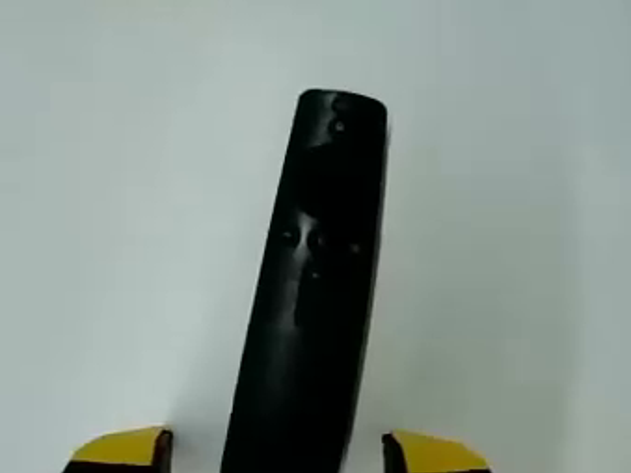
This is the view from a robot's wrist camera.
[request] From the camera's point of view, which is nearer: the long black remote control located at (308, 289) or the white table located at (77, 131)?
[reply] long black remote control
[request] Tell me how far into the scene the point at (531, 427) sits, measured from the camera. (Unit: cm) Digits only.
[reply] 13.5
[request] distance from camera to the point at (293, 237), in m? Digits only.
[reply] 0.140
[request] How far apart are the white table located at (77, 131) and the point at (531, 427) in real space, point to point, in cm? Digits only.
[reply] 25.0
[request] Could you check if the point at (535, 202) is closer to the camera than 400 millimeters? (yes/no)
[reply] Yes.
